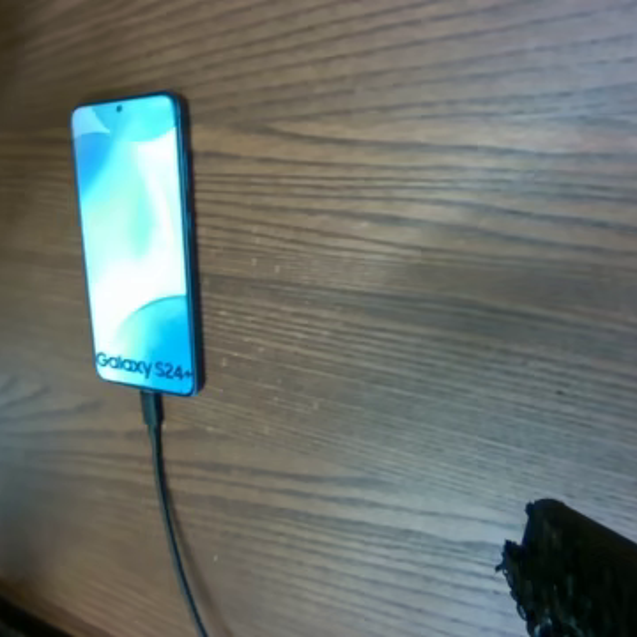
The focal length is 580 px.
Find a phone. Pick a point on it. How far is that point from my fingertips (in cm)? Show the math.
Where the fingertips would meet: at (245, 526), depth ~ 9.5 cm
Phone: at (131, 135), depth ~ 29.4 cm
Ahead = object depth - fingertip depth = 29.4 - 9.5 = 19.9 cm
Right of the fingertips ~ -5.8 cm
Down from the fingertips ~ -12.7 cm
Total distance = sqrt(ahead**2 + right**2 + down**2) = sqrt(19.9**2 + (-5.8)**2 + (-12.7)**2) = 24.3 cm
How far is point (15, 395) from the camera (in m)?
0.404
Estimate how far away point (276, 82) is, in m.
0.257
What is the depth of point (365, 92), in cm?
23.8
